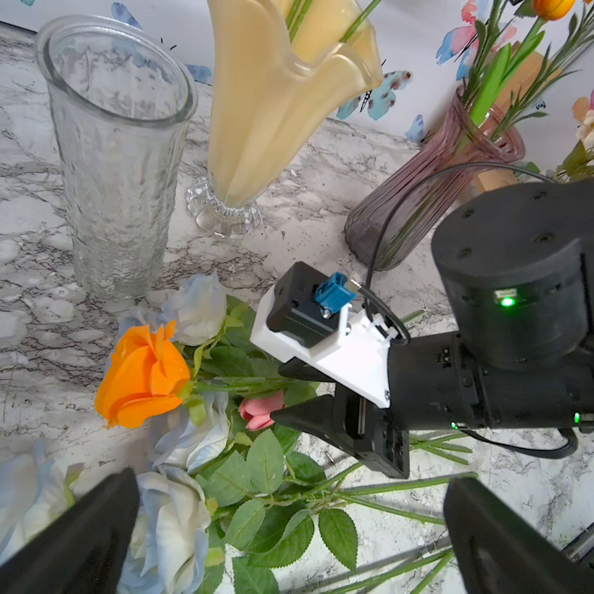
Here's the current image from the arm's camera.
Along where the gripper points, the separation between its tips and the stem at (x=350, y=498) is 0.147 m.
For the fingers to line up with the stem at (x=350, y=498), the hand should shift 0.058 m right.
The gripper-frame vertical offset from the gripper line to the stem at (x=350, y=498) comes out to 0.217 m down.
